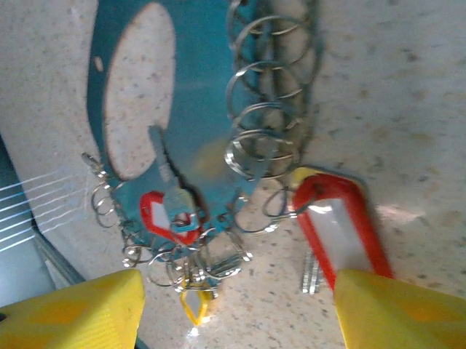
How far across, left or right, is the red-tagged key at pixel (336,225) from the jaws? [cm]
Right by 3.0 cm
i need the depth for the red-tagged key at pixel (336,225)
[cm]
8.9 cm
